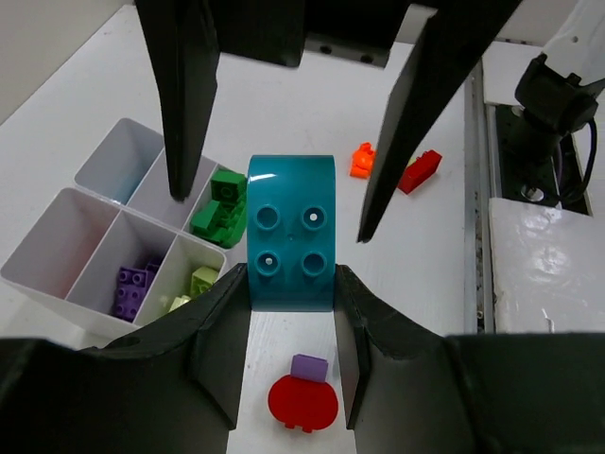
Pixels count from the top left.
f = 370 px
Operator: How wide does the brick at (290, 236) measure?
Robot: around 3.1 cm
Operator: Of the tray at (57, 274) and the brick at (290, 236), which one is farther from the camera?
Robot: the tray
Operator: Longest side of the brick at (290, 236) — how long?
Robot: around 5.9 cm
